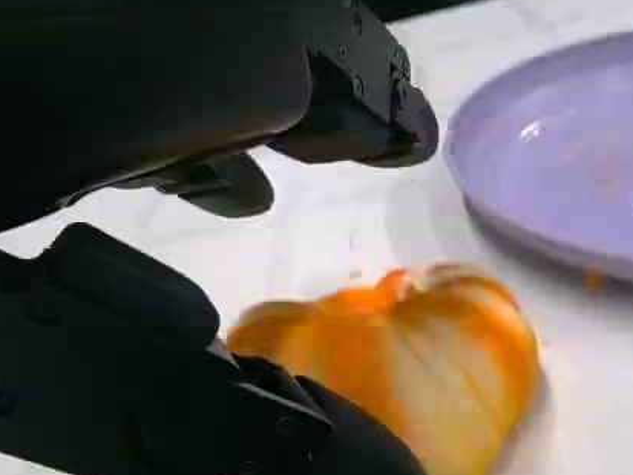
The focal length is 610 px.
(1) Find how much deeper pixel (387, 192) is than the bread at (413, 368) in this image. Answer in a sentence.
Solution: The gap is 157 millimeters.
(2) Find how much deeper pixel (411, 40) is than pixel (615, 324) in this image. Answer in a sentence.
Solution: The gap is 285 millimeters.
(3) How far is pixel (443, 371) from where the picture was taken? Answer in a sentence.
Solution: Its depth is about 156 millimeters.
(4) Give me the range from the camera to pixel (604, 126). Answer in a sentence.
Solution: It's roughly 302 millimeters from the lens.
